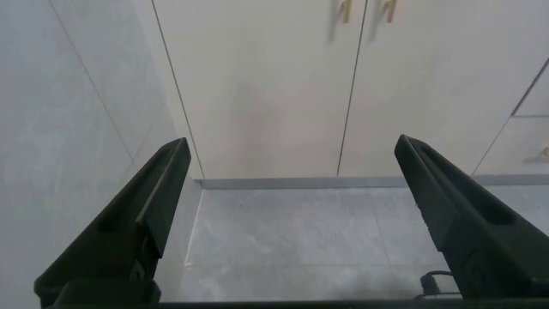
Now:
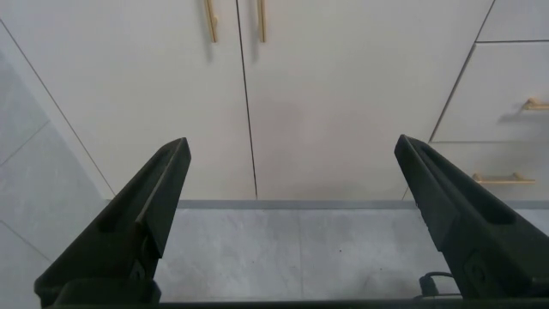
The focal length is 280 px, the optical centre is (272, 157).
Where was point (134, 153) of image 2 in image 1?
[236, 130]
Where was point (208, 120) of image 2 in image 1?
[313, 97]
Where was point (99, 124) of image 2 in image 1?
[212, 103]
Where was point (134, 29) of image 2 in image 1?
[273, 12]
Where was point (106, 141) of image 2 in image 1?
[214, 119]
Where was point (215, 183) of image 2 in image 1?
[303, 158]
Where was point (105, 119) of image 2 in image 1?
[219, 98]
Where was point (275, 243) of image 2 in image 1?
[352, 214]
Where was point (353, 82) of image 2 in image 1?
[450, 59]
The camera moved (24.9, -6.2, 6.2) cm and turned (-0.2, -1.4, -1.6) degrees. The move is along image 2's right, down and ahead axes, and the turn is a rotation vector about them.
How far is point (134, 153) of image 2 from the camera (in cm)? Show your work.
In image 1: (236, 130)
Lens distortion: small
Corrected for the turn = (236, 130) rotated by (0.2, 1.4, 1.6) degrees = (244, 128)
Disparity in x = 244 - 134 = 110 px
Pixels from centre = 244 - 272 = -28 px
Depth = (focal length * move right - pixels from centre * move ahead) / disparity = (280 * 24.9 - (-28) * 6.2) / 110 = (6972 - (-173.6)) / 110 = 7145.6 / 110 = 65.0 cm
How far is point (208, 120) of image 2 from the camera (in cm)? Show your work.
In image 1: (313, 97)
Lens distortion: small
Corrected for the turn = (313, 97) rotated by (0.2, 1.4, 1.6) degrees = (322, 97)
Disparity in x = 322 - 208 = 114 px
Pixels from centre = 322 - 272 = 50 px
Depth = (focal length * move right - pixels from centre * move ahead) / disparity = (280 * 24.9 - 50 * 6.2) / 114 = (6972 - 310) / 114 = 6662 / 114 = 58.4 cm
